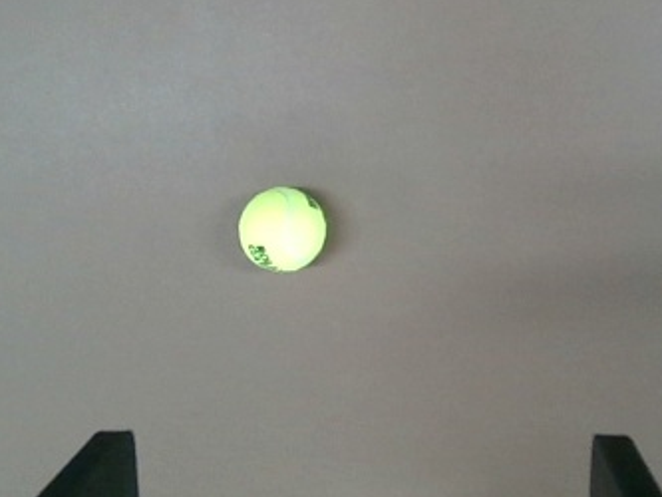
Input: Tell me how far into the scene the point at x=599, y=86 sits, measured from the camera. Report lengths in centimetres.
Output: 61.1cm
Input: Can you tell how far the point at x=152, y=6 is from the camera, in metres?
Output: 0.640m
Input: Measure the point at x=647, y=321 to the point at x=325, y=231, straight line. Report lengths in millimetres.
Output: 284mm
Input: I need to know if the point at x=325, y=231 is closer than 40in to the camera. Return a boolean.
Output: true
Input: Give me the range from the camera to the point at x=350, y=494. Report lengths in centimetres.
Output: 69.2cm
